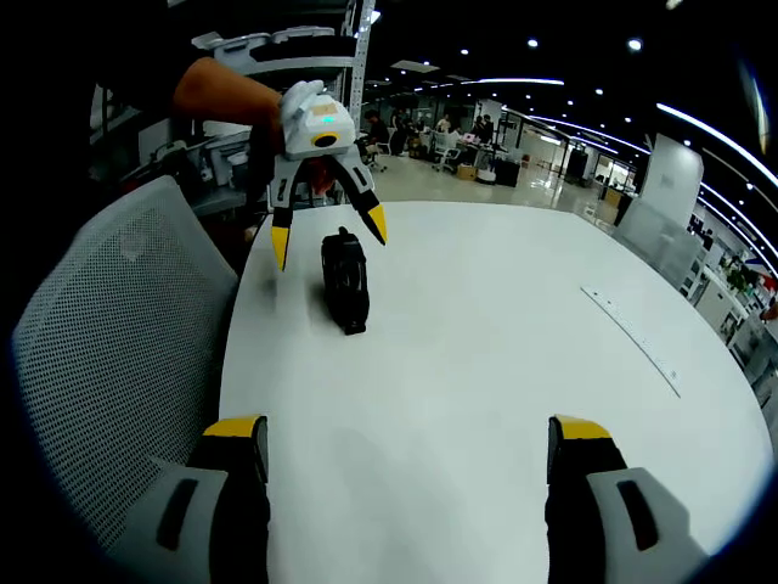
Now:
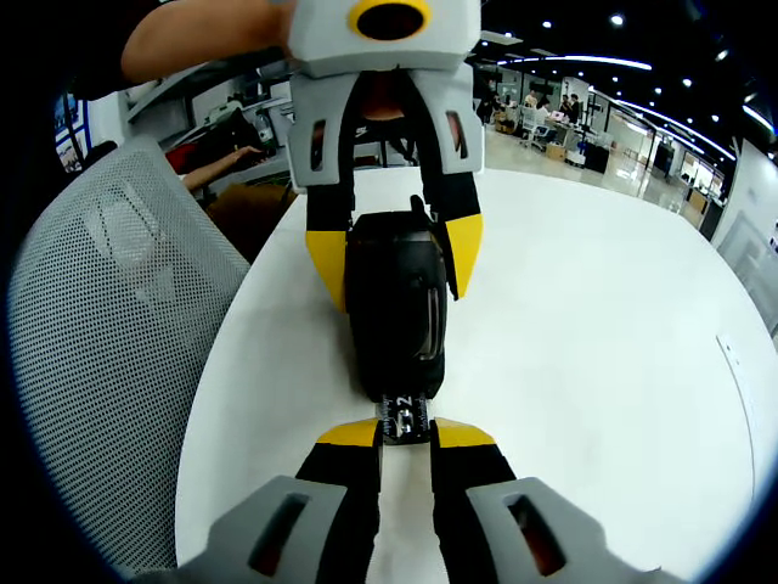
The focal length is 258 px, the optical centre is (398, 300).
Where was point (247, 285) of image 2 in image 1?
[245, 284]
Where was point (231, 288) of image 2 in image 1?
[231, 289]
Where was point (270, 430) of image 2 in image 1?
[285, 345]
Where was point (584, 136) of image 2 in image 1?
[494, 154]
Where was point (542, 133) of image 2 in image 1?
[454, 156]
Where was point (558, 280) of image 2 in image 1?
[433, 264]
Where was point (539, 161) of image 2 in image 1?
[450, 183]
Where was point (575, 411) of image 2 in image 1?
[444, 319]
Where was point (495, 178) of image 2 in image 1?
[397, 208]
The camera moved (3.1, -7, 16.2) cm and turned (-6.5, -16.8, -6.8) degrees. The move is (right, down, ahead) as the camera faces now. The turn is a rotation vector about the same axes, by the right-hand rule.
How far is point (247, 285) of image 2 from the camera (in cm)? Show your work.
In image 1: (245, 284)
Lens distortion: too large to triangulate
Depth by eye ≈ 21.9 cm
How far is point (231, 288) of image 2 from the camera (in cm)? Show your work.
In image 1: (231, 289)
Lens distortion: too large to triangulate
Depth by eye ≈ 22.7 cm
